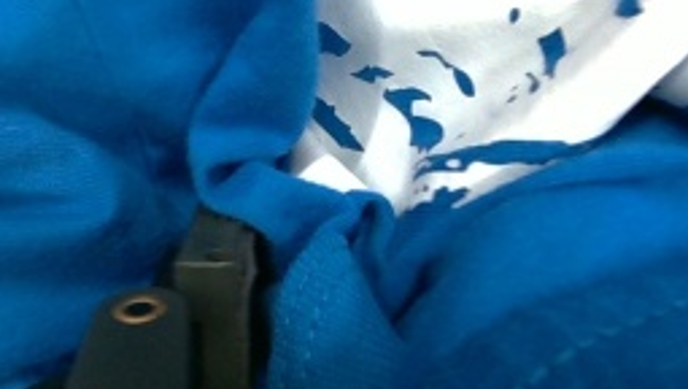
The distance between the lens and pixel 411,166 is 4.6 inches.
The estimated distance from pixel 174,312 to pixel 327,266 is 0.9 inches.
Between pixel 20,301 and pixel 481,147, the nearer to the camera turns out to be pixel 20,301.
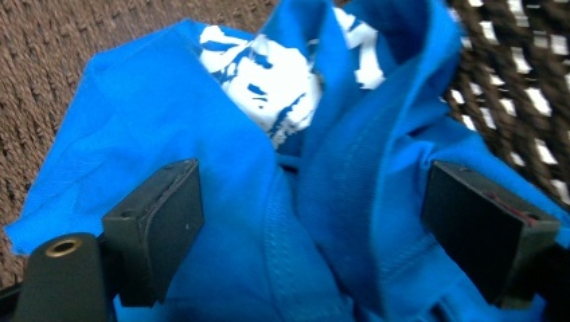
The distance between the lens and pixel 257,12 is 6.8 inches.
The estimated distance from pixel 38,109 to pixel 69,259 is 5.9 inches.
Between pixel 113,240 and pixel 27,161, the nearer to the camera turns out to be pixel 113,240.
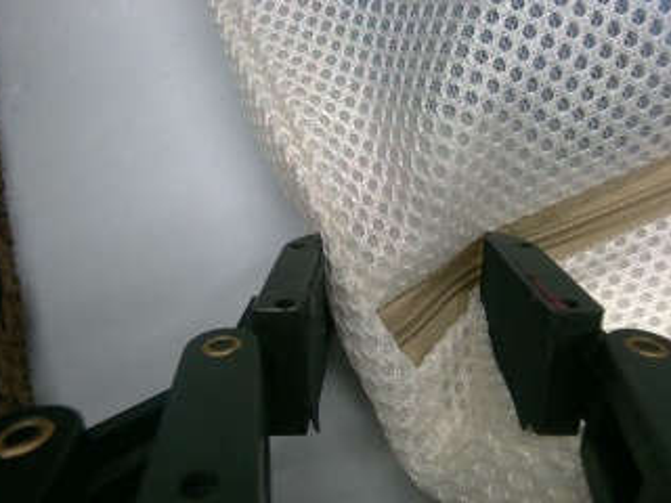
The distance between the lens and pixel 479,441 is 3.0 inches.
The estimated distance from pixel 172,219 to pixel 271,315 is 2.6 inches.
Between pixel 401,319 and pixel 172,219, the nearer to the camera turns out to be pixel 401,319.
